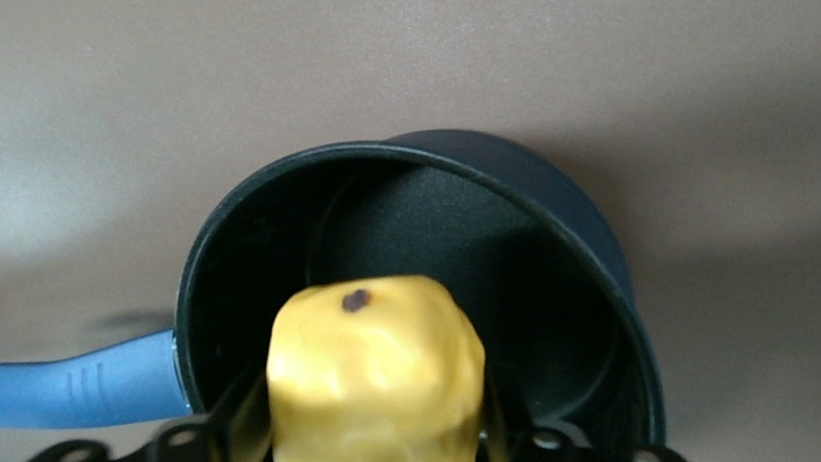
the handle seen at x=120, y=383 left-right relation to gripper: left
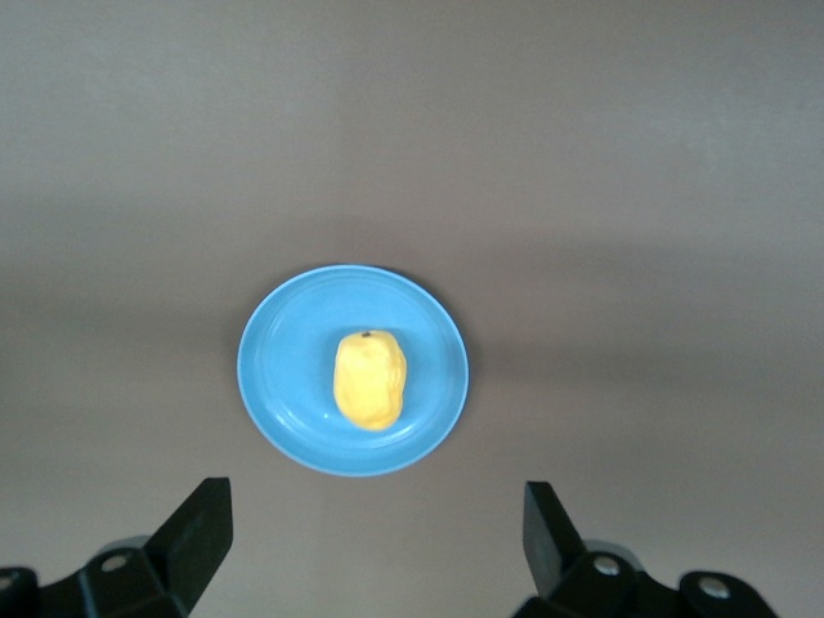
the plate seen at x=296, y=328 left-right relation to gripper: left
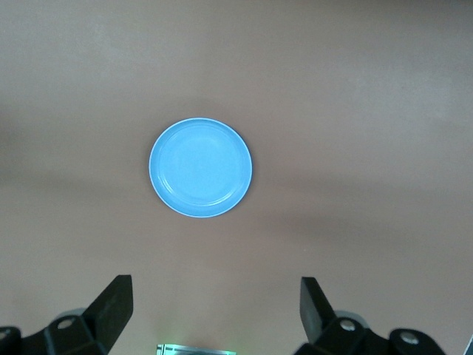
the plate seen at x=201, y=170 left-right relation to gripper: left
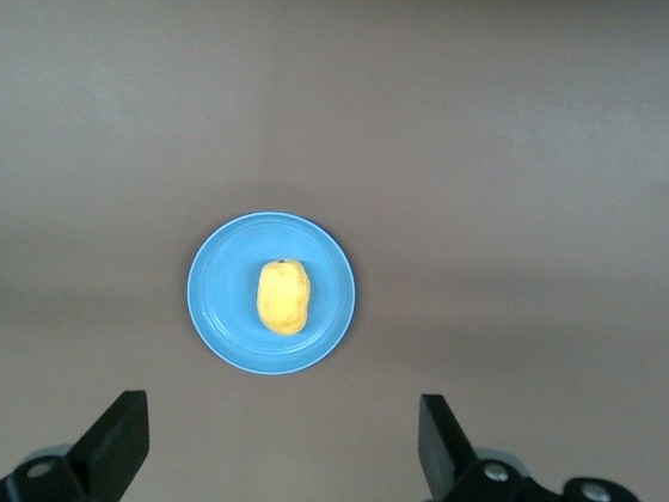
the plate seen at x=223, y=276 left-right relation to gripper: left
